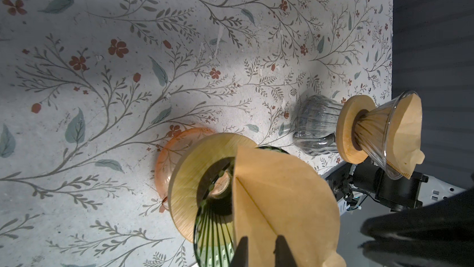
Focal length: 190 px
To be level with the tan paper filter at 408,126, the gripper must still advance 15.9 cm.
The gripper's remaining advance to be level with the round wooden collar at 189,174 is 6.7 cm.
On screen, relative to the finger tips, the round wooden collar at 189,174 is higher.
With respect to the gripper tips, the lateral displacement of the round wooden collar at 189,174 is 5.7 cm left.
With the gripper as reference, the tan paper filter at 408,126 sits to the right.
